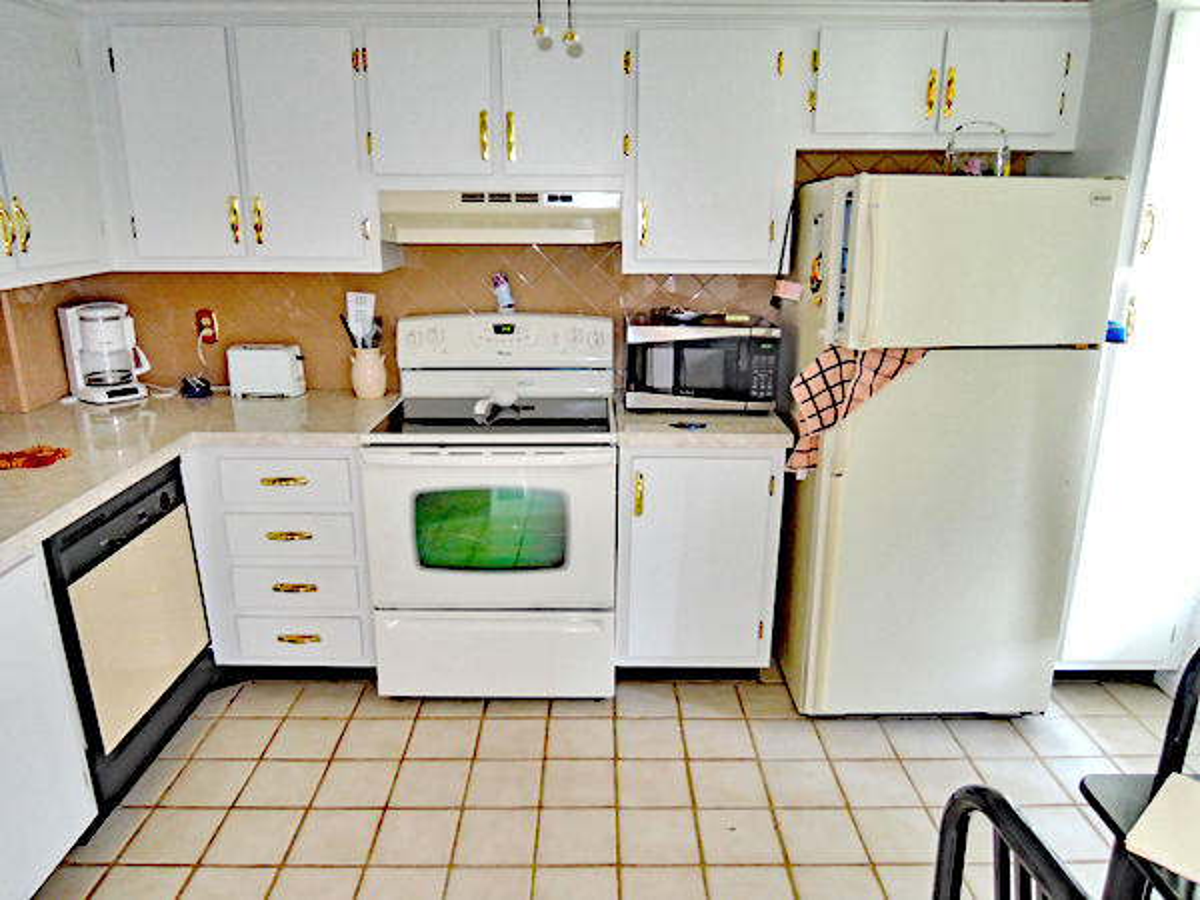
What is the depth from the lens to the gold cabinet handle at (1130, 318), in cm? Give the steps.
Opposite edges: (1132, 295), (1127, 342)
True size across the view ≈ 13.6 cm
Size in pixels = sqrt((1132 - 1127)^2 + (342 - 295)^2) = 47 px
Focal length ≈ 830 px
Distance = focal length * true size / size in pixels = 830 * 13.6 / 47 = 240.2 cm
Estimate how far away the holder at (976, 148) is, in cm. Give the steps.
Opposite edges: (944, 148), (1010, 149)
True size across the view ≈ 18.5 cm
Size in pixels = sqrt((1010 - 944)^2 + (149 - 148)^2) = 66 px
Distance = focal length * true size / size in pixels = 830 * 18.5 / 66 = 232.7 cm
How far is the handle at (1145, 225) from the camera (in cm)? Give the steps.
Opposite edges: (1151, 204), (1141, 255)
True size across the view ≈ 14.6 cm
Size in pixels = sqrt((1151 - 1141)^2 + (255 - 204)^2) = 52 px
Distance = focal length * true size / size in pixels = 830 * 14.6 / 52 = 233.0 cm
